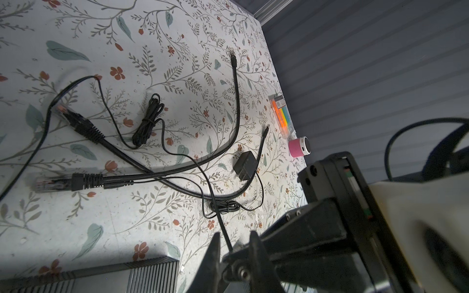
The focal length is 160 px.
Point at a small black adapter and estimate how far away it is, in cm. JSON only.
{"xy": [246, 164], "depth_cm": 33.2}
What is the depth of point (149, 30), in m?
0.257
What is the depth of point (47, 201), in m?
0.141
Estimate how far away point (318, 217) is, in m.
0.102
